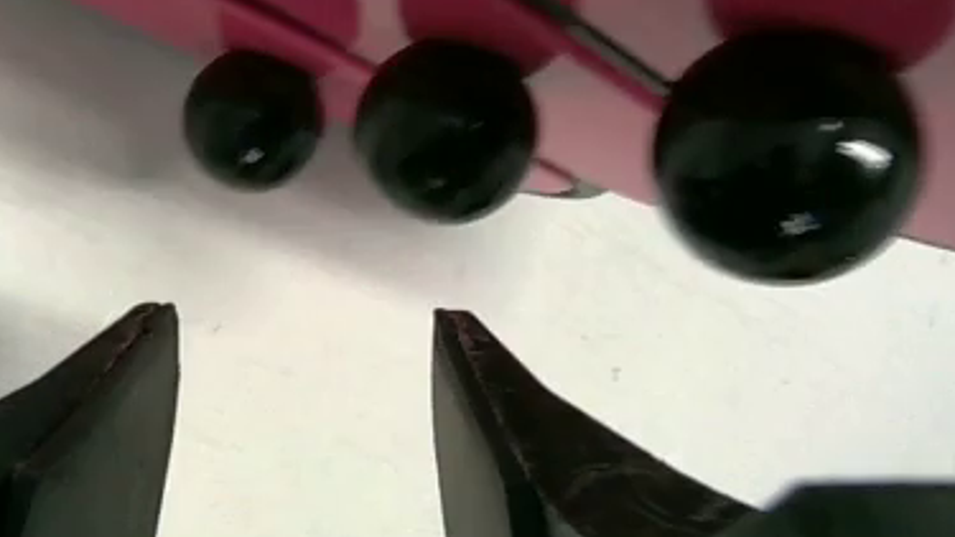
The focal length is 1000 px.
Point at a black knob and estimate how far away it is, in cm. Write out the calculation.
Pixel: (790, 146)
Edge pixels: (788, 31), (788, 281)
Span in the image = 281 − 31 = 250 px
Actual span ≈ 3.0 cm
Distance = focal length × actual span ÷ span in the image = 1000 × 3.0 ÷ 250 = 12.0 cm
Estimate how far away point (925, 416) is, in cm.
52.6
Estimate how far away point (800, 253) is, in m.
0.117
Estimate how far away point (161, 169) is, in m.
0.240
